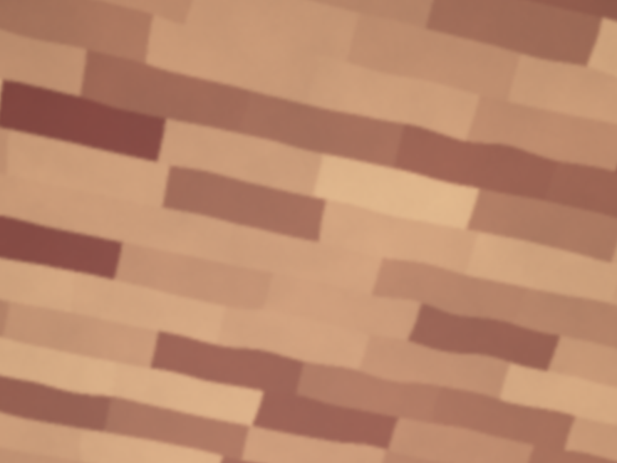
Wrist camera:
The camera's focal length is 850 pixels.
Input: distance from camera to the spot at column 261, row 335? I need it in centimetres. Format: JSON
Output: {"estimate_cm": 27.6}
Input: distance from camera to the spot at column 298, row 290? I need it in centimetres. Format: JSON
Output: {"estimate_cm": 26.8}
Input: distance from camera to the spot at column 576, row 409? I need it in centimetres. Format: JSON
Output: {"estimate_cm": 28.2}
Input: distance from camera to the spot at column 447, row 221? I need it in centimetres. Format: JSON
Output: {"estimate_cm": 25.6}
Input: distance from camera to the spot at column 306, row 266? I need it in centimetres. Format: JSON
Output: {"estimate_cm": 26.5}
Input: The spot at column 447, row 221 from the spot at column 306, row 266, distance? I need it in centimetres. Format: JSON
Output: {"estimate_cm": 4.6}
